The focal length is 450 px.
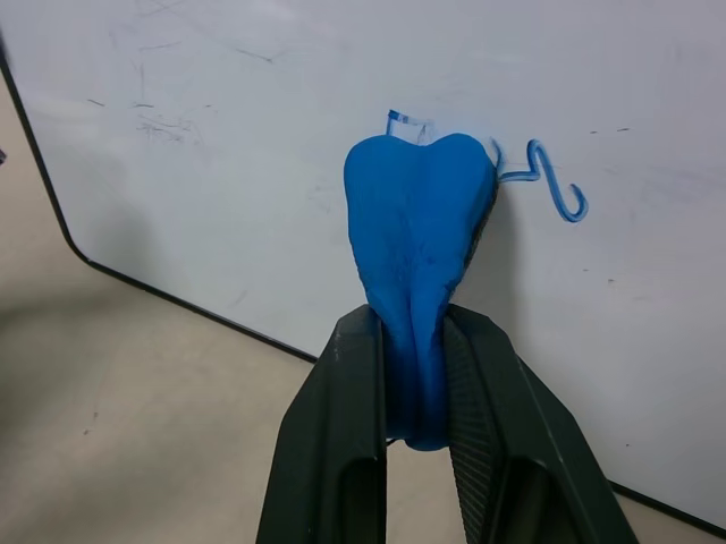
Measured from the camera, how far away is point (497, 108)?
10.2 cm

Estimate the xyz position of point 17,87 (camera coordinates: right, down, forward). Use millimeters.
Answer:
(-120, -65, 156)

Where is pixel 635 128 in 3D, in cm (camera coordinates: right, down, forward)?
(5.8, -3.0, 9.1)

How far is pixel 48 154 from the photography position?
0.567ft

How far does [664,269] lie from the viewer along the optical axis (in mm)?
105

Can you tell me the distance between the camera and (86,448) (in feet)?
0.507

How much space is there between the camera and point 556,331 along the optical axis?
0.126 metres

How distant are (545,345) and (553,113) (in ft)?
0.218

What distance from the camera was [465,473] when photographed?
0.242ft

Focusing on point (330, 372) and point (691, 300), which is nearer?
point (330, 372)

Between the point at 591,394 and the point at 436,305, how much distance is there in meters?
0.075

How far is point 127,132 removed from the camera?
0.151 m

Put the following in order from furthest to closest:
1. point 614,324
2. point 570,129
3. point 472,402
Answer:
point 614,324, point 570,129, point 472,402

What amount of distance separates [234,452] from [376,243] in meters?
0.103

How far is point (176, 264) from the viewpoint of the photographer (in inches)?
7.23

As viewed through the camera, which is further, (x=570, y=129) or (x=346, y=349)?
(x=570, y=129)

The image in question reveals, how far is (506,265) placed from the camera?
122 millimetres

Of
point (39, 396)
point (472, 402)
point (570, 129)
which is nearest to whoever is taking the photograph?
point (472, 402)

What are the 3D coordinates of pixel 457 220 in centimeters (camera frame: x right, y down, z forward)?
(2.2, -1.1, 10.0)

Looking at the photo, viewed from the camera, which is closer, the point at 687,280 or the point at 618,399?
the point at 687,280

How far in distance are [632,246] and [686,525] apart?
10.9cm

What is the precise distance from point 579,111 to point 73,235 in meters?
0.206

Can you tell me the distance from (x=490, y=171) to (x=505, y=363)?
0.170 ft
